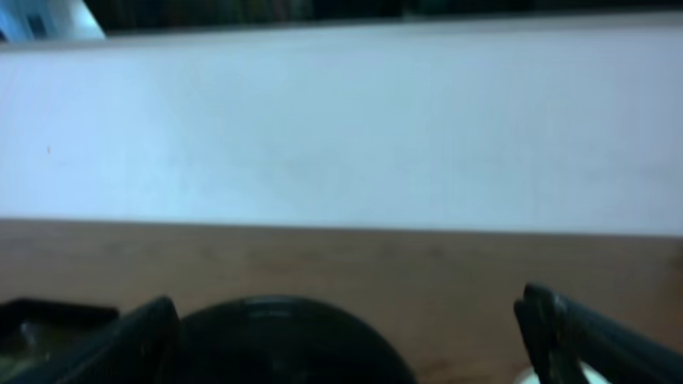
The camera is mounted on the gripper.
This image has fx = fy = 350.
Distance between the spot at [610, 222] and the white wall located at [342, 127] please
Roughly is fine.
Roughly 55 cm.
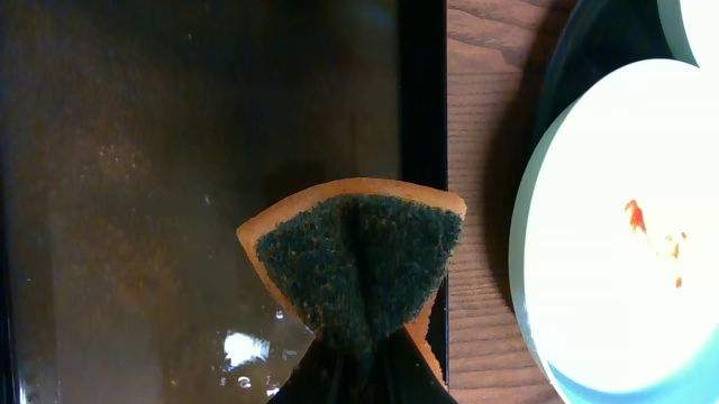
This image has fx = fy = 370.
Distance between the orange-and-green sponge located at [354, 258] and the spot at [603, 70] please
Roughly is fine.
Roughly 20 cm.
